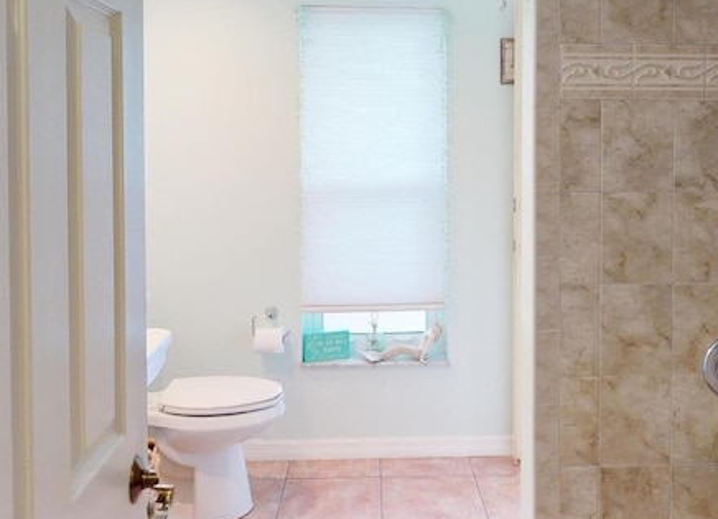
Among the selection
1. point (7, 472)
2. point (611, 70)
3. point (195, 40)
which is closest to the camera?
point (7, 472)

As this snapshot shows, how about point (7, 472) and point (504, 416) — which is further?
point (504, 416)

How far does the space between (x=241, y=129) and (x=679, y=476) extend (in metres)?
2.19

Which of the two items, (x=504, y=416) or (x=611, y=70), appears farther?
(x=504, y=416)

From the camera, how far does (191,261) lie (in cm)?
315

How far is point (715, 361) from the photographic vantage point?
1.70 metres

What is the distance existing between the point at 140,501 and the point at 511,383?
8.00 feet

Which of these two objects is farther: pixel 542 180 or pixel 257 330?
pixel 257 330

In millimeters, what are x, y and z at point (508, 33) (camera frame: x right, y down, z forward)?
(669, -1015, 3092)

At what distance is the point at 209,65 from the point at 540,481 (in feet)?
7.32

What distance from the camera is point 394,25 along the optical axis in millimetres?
3050

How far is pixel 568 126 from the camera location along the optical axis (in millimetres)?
1645

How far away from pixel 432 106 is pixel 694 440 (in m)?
1.83

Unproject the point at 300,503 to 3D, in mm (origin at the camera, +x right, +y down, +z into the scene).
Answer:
(-237, 975, 2848)

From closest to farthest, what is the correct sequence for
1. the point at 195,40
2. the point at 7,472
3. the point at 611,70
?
the point at 7,472 → the point at 611,70 → the point at 195,40

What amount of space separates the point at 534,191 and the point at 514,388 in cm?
177

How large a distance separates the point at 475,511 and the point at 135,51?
2.32 metres

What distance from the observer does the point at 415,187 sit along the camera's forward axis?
10.3 ft

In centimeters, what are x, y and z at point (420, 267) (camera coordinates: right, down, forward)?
(28, 3, 317)

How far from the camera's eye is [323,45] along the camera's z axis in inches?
120

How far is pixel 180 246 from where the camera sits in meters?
3.14

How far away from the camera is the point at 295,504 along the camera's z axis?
2834mm

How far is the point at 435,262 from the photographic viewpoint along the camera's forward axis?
3179mm
